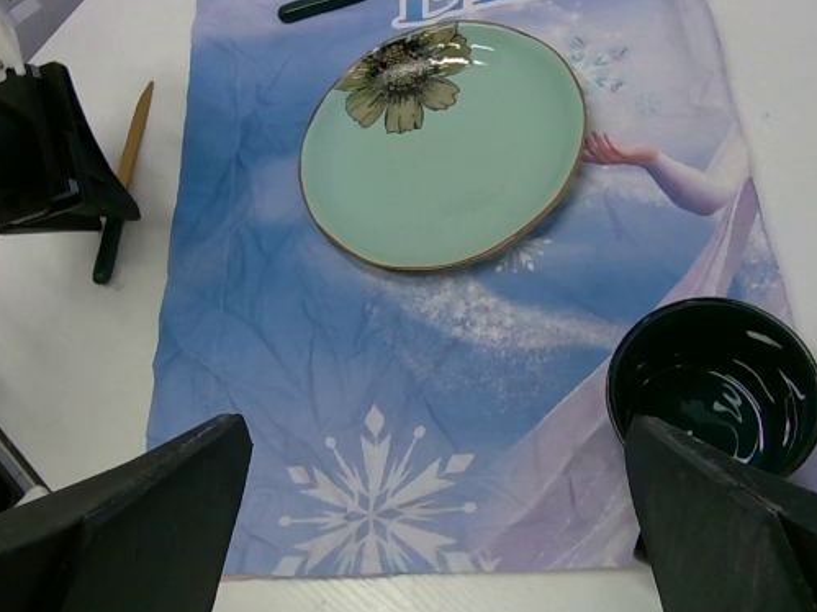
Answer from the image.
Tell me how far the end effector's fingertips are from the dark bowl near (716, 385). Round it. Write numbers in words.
Twenty-five centimetres.
